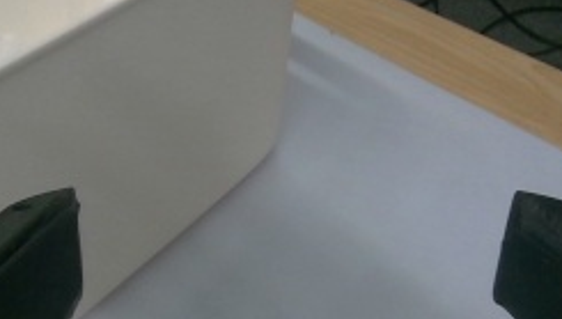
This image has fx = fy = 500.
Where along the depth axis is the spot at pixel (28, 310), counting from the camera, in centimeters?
6.7 cm from the camera.

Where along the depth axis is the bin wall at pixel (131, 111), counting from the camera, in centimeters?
15.9 cm from the camera.

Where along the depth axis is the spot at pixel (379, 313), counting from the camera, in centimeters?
23.4 cm from the camera.

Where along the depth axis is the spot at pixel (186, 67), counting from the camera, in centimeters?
17.0 cm from the camera.

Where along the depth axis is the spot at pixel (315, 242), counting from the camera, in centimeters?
25.7 cm from the camera.

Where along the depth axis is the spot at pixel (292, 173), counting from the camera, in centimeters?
28.4 cm from the camera.

